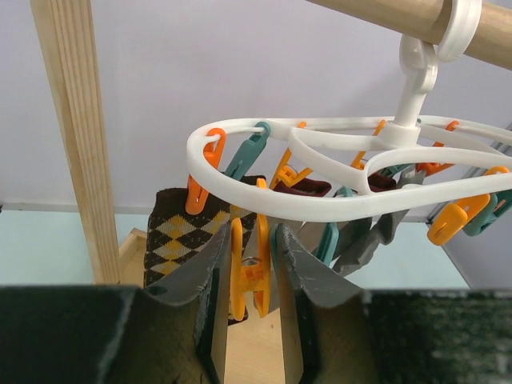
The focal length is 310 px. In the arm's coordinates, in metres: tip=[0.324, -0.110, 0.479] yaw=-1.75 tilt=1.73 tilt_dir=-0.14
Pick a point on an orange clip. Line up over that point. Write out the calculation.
Orange clip: at (250, 276)
Spot straight below the gripper: (254, 231)
Error right in the picture ≈ 0.001 m
Error up in the picture ≈ -0.013 m
Picture right, in the arm's axes = (cos(yaw), sin(yaw)) = (cos(-1.75), sin(-1.75)) = (-0.178, -0.984)
Picture up, in the arm's axes = (-sin(yaw), cos(yaw)) = (0.984, -0.178)
Move = error right · picture right + error up · picture up = 0.001 · (-0.178, -0.984) + (-0.013) · (0.984, -0.178) = (-0.013, 0.001) m
Goal = tip + move = (0.324, -0.110) + (-0.013, 0.001) = (0.311, -0.109) m
Distance to move = √((-0.013)² + 0.001²) = 0.013 m
Lined up to begin with (within 0.02 m)? 0.013 < 0.02, so yes
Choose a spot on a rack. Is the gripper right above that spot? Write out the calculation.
Rack: at (80, 144)
Spot straight below the gripper: (254, 231)
Error right in the picture ≈ -0.163 m
Error up in the picture ≈ 0.176 m
Picture right, in the arm's axes = (cos(yaw), sin(yaw)) = (cos(-1.75), sin(-1.75)) = (-0.178, -0.984)
Picture up, in the arm's axes = (-sin(yaw), cos(yaw)) = (0.984, -0.178)
Move = error right · picture right + error up · picture up = -0.163 · (-0.178, -0.984) + 0.176 · (0.984, -0.178) = (0.202, 0.129) m
Goal = tip + move = (0.324, -0.110) + (0.202, 0.129) = (0.526, 0.019) m
Distance to move = √(0.202² + 0.129²) = 0.240 m
Lined up (within 0.02 m)? 0.240 ≥ 0.02, so no
